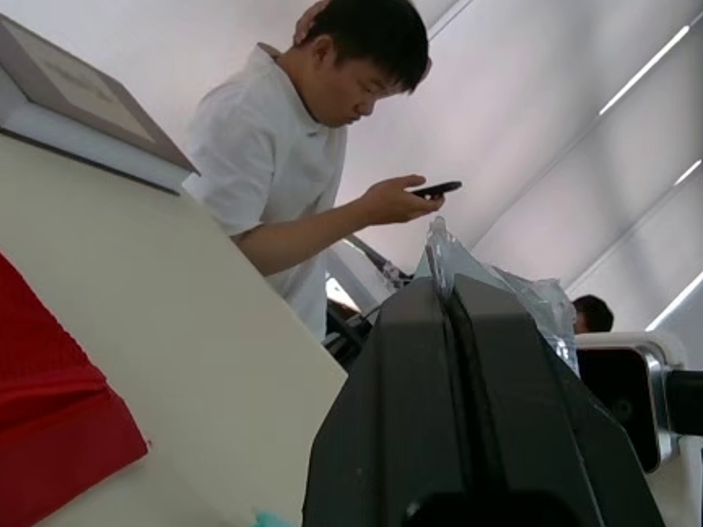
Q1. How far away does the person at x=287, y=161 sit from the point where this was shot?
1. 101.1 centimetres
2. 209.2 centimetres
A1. 1. 101.1 centimetres

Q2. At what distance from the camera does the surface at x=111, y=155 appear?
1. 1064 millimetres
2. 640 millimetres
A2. 2. 640 millimetres

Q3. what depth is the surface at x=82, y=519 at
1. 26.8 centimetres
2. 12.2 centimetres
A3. 1. 26.8 centimetres

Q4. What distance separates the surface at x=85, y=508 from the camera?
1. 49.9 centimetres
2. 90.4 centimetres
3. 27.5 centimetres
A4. 3. 27.5 centimetres

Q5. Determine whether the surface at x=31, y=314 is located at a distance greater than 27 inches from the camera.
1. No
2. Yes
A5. 1. No

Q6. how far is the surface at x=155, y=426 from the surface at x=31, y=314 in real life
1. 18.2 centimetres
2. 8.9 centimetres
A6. 2. 8.9 centimetres

